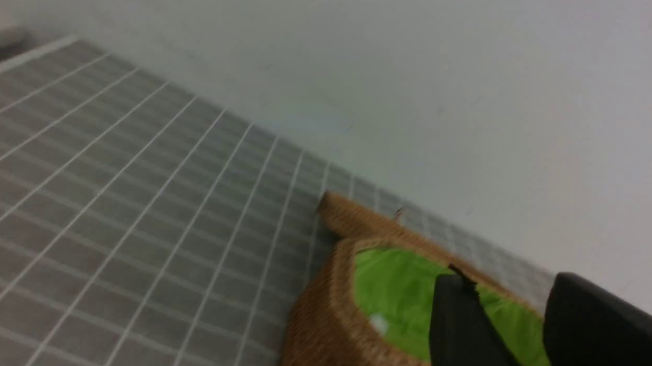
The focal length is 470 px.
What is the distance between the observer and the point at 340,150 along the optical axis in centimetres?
75.0

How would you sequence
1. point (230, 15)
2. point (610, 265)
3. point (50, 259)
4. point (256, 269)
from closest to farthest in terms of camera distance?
1. point (50, 259)
2. point (256, 269)
3. point (230, 15)
4. point (610, 265)

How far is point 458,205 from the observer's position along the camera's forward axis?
0.782 meters

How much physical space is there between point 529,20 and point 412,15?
0.153 meters

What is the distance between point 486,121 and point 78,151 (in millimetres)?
546

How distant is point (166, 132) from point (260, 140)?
0.164 meters

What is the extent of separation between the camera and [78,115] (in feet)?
1.924

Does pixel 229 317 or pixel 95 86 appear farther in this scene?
pixel 95 86

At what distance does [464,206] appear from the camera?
0.781 meters

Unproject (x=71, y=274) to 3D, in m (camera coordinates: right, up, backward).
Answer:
(-0.224, -0.081, -0.418)

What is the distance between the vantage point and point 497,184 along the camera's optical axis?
75.5 centimetres

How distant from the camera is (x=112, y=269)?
1.455 ft

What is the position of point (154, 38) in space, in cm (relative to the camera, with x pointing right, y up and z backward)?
(-24.7, 20.8, -68.6)

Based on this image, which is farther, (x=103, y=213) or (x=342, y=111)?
(x=342, y=111)

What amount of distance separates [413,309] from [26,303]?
34.8 centimetres

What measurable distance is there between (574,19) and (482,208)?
0.307m

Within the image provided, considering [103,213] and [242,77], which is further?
[242,77]

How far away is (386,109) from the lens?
2.324ft

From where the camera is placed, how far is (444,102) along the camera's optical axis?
69.6 centimetres

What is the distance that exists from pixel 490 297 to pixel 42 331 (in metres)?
0.418

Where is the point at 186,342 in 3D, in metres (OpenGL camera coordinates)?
(-0.124, -0.142, -0.421)

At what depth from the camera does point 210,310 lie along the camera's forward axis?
1.514 feet

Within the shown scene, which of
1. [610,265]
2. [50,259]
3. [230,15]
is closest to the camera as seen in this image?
[50,259]
